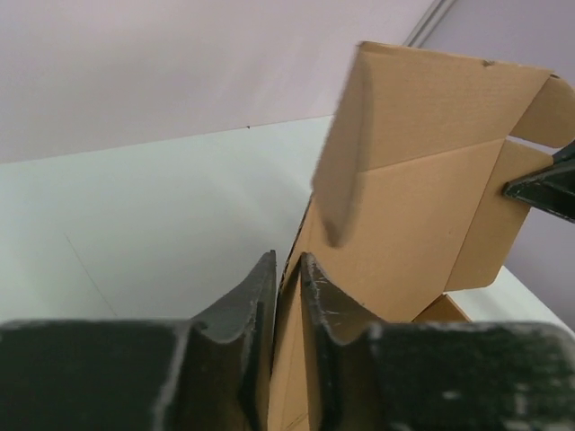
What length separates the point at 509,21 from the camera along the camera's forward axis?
66.3cm

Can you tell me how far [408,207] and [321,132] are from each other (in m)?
0.510

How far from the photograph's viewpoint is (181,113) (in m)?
0.443

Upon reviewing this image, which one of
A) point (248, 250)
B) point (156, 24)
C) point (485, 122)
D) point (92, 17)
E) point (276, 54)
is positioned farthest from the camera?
point (276, 54)

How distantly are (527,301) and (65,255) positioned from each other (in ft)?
2.549

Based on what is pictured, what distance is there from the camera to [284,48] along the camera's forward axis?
48.5cm

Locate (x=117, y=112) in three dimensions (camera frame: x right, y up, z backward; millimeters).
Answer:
(-185, 113, -372)

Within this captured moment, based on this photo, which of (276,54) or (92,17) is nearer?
(92,17)

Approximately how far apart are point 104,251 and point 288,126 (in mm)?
427

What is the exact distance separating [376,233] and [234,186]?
28.8cm

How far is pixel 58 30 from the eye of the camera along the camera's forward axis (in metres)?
0.272

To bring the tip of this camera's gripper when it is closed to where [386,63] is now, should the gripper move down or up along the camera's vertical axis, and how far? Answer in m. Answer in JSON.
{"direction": "up", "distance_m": 0.078}

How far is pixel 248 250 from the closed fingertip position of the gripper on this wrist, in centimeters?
26.0

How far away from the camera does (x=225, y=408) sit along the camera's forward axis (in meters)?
0.055

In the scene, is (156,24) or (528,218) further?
(528,218)

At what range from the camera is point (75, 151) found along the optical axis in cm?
36.9

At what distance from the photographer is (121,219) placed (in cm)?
34.6

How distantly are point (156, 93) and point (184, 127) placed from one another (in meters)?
0.079

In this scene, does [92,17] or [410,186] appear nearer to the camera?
[410,186]

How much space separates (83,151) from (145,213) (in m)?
0.099

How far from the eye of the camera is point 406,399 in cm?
3.0

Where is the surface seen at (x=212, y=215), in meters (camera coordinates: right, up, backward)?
(-0.092, 0.004, -0.413)

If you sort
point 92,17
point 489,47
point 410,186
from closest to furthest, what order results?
point 410,186 → point 92,17 → point 489,47

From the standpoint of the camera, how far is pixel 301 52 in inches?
20.56

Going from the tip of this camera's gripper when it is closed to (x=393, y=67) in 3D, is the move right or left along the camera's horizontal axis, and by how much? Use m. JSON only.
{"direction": "right", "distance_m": 0.043}

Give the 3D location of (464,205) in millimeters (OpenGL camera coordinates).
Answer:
(155, 12, -310)

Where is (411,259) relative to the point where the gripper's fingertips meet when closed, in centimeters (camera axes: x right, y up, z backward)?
(10.0, -1.5, -13.3)
